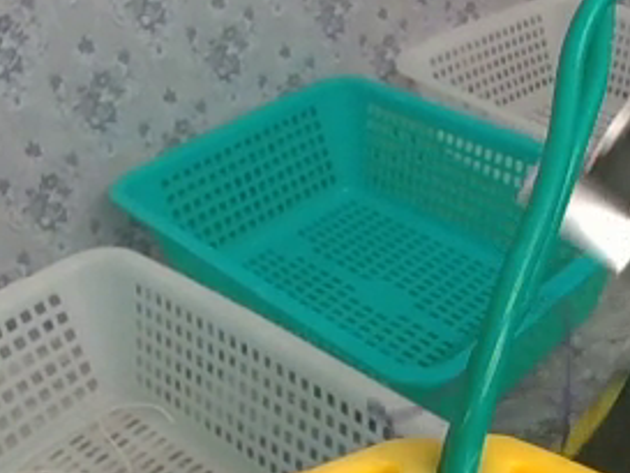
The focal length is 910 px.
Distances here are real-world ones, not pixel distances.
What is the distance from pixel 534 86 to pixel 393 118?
241 millimetres

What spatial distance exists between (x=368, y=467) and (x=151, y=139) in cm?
69.8

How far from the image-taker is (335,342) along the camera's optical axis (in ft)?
1.782

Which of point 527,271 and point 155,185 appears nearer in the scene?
point 527,271

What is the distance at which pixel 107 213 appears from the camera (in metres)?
0.766

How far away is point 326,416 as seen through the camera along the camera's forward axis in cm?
53.1

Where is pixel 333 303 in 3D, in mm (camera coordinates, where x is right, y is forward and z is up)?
(16, 735, -52)

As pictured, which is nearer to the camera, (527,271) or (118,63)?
(527,271)

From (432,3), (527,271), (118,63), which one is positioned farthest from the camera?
(432,3)

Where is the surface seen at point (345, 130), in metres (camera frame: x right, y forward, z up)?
(0.029, 0.842, 0.099)

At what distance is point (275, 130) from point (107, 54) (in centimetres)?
16.5

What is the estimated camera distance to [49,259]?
751 mm

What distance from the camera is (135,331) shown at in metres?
0.650

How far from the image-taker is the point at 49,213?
28.90 inches

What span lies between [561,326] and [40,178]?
1.332ft

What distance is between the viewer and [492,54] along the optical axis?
92.2 centimetres

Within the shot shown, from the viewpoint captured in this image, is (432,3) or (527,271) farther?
(432,3)

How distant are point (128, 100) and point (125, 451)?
0.271m

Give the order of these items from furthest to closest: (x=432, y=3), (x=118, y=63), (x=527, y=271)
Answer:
1. (x=432, y=3)
2. (x=118, y=63)
3. (x=527, y=271)

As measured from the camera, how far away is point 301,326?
22.28 inches

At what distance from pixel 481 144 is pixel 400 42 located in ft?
0.657

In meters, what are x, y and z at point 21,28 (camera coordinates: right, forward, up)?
(-0.206, 0.661, 0.148)

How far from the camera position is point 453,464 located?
0.081 meters
